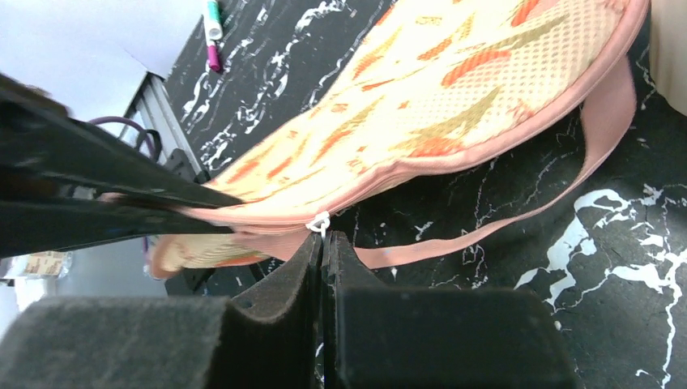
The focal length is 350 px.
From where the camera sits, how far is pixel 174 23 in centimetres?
56.0

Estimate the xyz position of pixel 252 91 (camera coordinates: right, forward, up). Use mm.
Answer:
(-104, 400, 122)

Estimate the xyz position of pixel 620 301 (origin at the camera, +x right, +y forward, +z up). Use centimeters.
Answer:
(13.1, 16.5, -4.9)

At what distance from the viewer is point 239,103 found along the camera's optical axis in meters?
0.410

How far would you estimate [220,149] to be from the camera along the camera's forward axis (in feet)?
1.350

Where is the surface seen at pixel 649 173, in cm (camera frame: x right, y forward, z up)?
(14.9, 16.9, 1.2)

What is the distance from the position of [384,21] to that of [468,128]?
151 millimetres

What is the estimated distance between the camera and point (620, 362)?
16.0 cm

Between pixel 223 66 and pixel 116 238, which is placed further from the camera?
pixel 223 66

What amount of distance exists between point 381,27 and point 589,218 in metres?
0.180

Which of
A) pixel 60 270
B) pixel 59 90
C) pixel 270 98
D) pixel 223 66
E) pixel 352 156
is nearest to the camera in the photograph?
pixel 352 156

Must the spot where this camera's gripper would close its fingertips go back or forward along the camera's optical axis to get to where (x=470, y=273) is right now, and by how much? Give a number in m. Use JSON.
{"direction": "forward", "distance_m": 0.060}

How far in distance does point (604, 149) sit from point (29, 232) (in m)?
0.239

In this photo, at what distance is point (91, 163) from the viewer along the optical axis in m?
0.106

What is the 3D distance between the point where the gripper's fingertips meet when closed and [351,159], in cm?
3.7

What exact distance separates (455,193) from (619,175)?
3.33 inches

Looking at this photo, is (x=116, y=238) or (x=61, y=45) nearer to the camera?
(x=116, y=238)

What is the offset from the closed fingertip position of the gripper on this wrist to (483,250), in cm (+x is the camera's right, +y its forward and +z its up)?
(9.1, 5.9, -1.4)

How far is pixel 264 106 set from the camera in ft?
1.239

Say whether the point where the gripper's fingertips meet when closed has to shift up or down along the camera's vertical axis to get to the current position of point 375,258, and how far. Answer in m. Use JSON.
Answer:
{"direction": "down", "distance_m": 0.026}

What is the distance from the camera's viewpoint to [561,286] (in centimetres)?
18.0

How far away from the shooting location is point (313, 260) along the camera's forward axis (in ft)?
0.361

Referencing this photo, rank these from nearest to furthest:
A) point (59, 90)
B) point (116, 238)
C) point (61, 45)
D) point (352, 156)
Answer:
1. point (116, 238)
2. point (352, 156)
3. point (61, 45)
4. point (59, 90)

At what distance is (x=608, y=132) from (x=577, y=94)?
0.198 feet

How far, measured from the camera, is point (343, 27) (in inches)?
12.98

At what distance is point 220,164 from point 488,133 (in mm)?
334

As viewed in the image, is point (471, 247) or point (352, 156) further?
point (471, 247)
